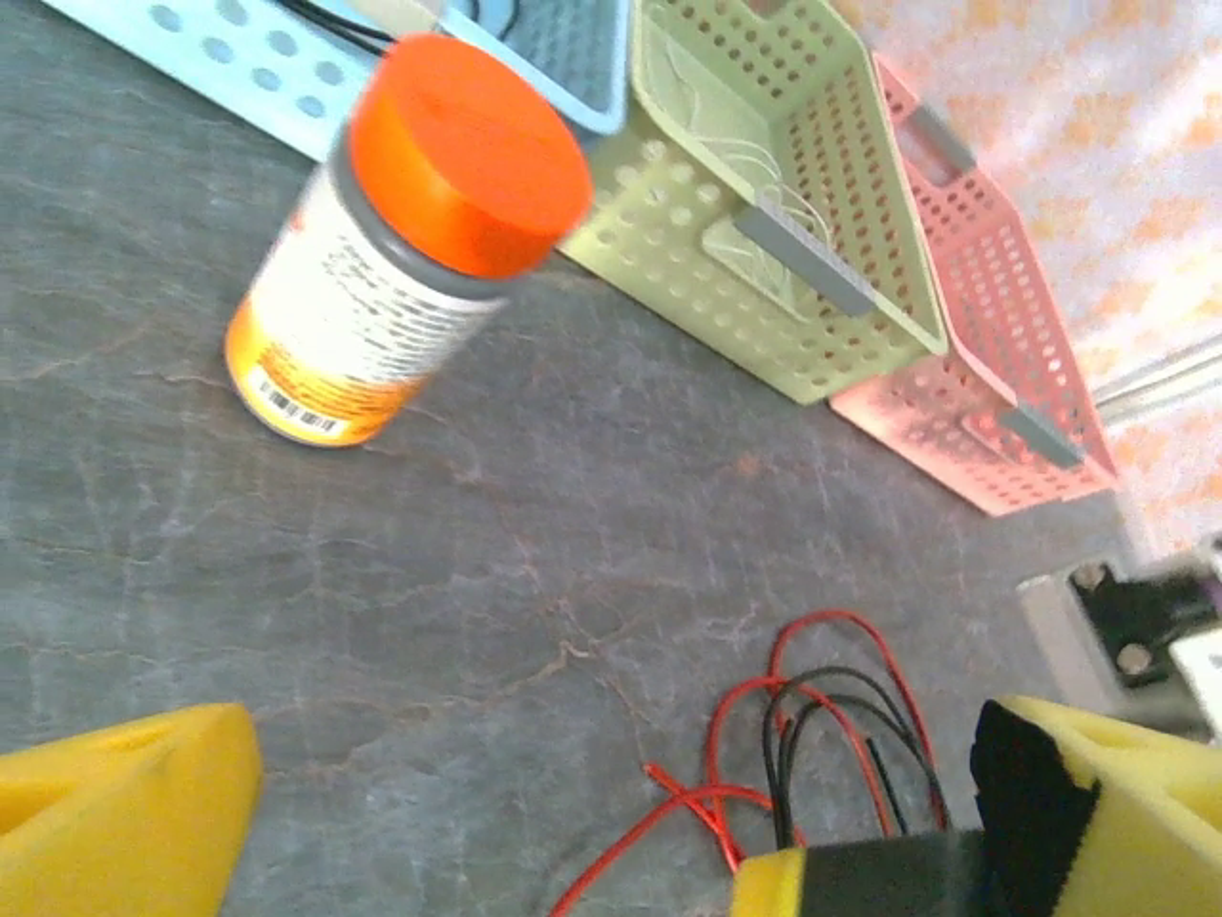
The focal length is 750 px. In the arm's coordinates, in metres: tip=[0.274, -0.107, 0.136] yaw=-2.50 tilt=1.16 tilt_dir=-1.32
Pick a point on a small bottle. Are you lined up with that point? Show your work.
Small bottle: pixel (451, 182)
Where the gripper would land if lowered vertically: (271, 830)
Gap right in the image: about -0.025 m, after correcting for the viewing angle (in raw pixels, the point is right of the landing spot)
Gap up in the image: about 0.101 m
Image right, in the arm's axes = (cos(yaw), sin(yaw)) = (cos(-2.50), sin(-2.50)) = (-0.801, -0.598)
Image up, in the arm's axes = (-sin(yaw), cos(yaw)) = (0.598, -0.801)
Move = gap right * image right + gap up * image up = -0.025 * (-0.801, -0.598) + 0.101 * (0.598, -0.801) = (0.080, -0.066) m
Goal = tip + move = (0.274, -0.107) + (0.080, -0.066) = (0.354, -0.173) m
Length of the move = sqrt(0.080^2 + (-0.066)^2) = 0.104 m
Lined up (within 0.02 m)? 0.104 >= 0.02, so no
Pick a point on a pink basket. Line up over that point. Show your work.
Pink basket: pixel (1020, 444)
Where the gripper would land if lowered vertically: (271, 830)
Gap right in the image: about 0.365 m
Gap up in the image: about 0.225 m
Image right, in the arm's axes = (cos(yaw), sin(yaw)) = (cos(-2.50), sin(-2.50)) = (-0.801, -0.598)
Image up, in the arm's axes = (-sin(yaw), cos(yaw)) = (0.598, -0.801)
Move = gap right * image right + gap up * image up = 0.365 * (-0.801, -0.598) + 0.225 * (0.598, -0.801) = (-0.158, -0.398) m
Goal = tip + move = (0.274, -0.107) + (-0.158, -0.398) = (0.116, -0.505) m
Length of the move = sqrt((-0.158)^2 + (-0.398)^2) = 0.428 m
Lined up before the move (within 0.02 m)? 0.428 >= 0.02, so no
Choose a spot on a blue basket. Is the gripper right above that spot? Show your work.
Blue basket: pixel (273, 67)
Where the gripper would land if lowered vertically: (271, 830)
Gap right in the image: about -0.059 m
Gap up in the image: about 0.205 m
Image right, in the arm's axes = (cos(yaw), sin(yaw)) = (cos(-2.50), sin(-2.50)) = (-0.801, -0.598)
Image up, in the arm's axes = (-sin(yaw), cos(yaw)) = (0.598, -0.801)
Move = gap right * image right + gap up * image up = -0.059 * (-0.801, -0.598) + 0.205 * (0.598, -0.801) = (0.170, -0.129) m
Goal = tip + move = (0.274, -0.107) + (0.170, -0.129) = (0.444, -0.236) m
Length of the move = sqrt(0.170^2 + (-0.129)^2) = 0.213 m
Lined up (within 0.02 m)? 0.213 >= 0.02, so no
